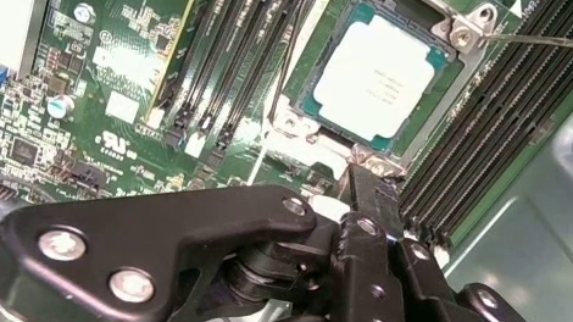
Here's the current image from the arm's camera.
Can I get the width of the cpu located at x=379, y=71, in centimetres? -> About 4.3 cm
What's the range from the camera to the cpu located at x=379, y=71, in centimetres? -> About 20.8 cm
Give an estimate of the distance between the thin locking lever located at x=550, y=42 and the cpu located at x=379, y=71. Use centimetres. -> About 7.0 cm
